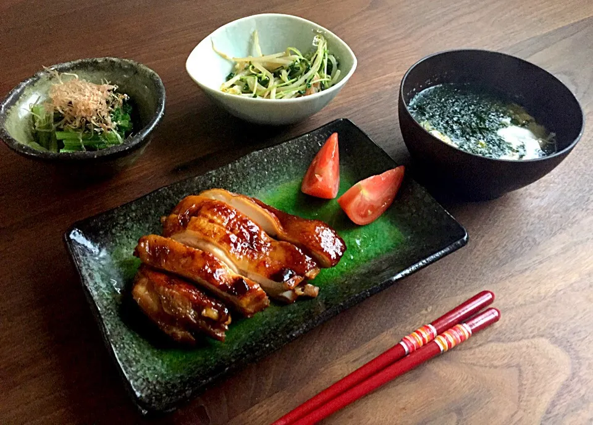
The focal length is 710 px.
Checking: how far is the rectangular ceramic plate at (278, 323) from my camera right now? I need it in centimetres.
Close to 41.7 cm.
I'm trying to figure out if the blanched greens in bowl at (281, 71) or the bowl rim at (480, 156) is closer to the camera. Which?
It looks like the bowl rim is nearer.
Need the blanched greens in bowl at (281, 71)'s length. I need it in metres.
Roughly 0.085 m at its longest.
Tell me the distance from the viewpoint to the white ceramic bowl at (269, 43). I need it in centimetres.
Its depth is about 57.0 cm.
